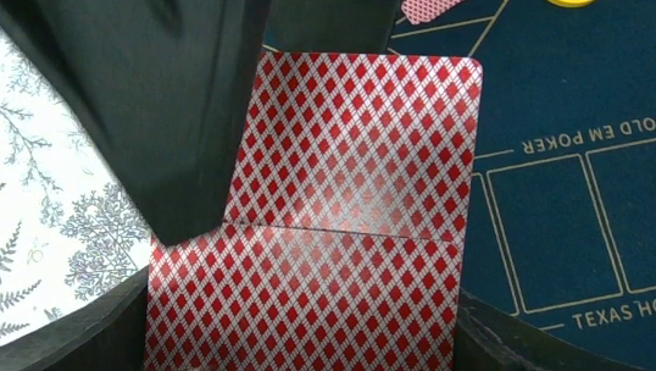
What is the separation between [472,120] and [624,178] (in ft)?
0.912

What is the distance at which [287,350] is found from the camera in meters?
0.105

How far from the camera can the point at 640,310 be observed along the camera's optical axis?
0.320 meters

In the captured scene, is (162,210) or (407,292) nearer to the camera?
(162,210)

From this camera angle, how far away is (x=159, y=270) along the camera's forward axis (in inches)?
4.33

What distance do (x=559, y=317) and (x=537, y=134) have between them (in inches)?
4.47

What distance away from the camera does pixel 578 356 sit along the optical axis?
8.4 centimetres

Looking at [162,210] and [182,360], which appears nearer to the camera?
[162,210]

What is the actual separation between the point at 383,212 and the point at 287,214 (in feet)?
0.065

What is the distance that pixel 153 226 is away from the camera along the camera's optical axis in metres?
0.085

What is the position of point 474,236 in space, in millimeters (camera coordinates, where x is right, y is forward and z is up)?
(89, 329, -31)

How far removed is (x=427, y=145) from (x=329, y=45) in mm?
59

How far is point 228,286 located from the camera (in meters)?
0.108

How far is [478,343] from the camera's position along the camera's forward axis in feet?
0.286

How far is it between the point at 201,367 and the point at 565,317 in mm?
273

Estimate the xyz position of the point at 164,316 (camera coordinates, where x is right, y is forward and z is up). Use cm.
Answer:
(-3.5, 10.8, -2.8)

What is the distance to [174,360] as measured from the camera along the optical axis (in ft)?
0.349

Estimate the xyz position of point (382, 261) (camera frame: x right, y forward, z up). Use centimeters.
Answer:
(1.1, 10.6, -1.5)

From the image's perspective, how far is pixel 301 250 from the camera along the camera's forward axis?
0.108 meters

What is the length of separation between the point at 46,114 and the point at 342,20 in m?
0.281

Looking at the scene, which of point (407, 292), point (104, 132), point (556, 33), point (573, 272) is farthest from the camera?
point (556, 33)

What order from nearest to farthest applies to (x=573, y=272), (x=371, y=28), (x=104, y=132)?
(x=104, y=132) < (x=371, y=28) < (x=573, y=272)

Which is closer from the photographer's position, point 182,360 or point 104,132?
point 104,132
